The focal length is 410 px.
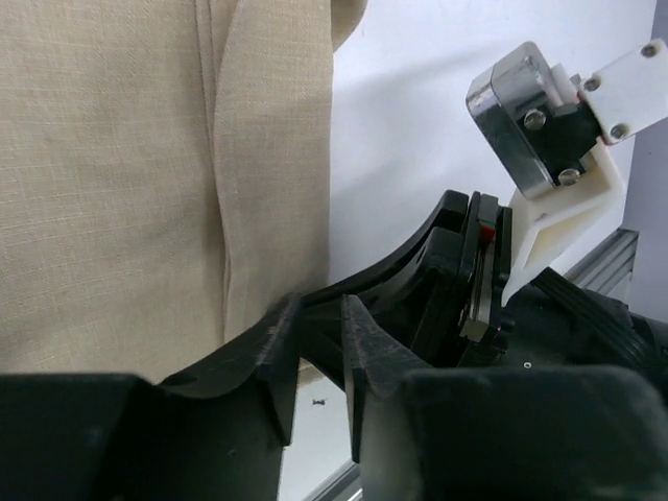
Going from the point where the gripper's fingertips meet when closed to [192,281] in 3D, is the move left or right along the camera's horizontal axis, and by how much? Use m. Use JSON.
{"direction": "left", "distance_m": 0.061}

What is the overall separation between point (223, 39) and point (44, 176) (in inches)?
3.47

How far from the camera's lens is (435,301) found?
15.1 centimetres

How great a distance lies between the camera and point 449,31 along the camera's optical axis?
26.1cm

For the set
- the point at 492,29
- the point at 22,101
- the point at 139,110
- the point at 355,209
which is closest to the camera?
the point at 22,101

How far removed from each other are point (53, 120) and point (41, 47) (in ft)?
0.078

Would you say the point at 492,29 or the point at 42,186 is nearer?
the point at 42,186

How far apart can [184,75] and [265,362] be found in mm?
135

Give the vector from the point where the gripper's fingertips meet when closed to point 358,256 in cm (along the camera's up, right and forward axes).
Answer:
(1.6, 2.0, 11.1)

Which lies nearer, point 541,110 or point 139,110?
point 541,110

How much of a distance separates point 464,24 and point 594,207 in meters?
0.204

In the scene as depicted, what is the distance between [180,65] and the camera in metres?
0.165

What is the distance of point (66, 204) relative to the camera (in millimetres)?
151

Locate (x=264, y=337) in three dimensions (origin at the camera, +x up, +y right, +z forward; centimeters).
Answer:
(-2.0, -1.8, 9.9)

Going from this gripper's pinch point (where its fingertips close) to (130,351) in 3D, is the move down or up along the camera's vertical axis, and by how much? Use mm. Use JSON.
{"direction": "down", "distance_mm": 26}

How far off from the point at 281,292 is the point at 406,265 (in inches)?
3.12

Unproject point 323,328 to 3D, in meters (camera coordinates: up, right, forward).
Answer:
(-0.036, -0.007, 0.203)

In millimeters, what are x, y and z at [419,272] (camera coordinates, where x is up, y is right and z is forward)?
(-6, 30, 151)

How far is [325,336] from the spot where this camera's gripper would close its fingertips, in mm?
60

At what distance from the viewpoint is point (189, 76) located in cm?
16.7

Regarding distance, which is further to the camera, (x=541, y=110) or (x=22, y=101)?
(x=22, y=101)

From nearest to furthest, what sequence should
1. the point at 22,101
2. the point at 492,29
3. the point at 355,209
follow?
the point at 22,101 < the point at 355,209 < the point at 492,29

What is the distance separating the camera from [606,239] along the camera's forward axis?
556 millimetres

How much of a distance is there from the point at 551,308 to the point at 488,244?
0.035 metres

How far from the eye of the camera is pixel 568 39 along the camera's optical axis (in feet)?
1.165

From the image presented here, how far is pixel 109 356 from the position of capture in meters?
0.173

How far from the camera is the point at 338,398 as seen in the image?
0.283 meters
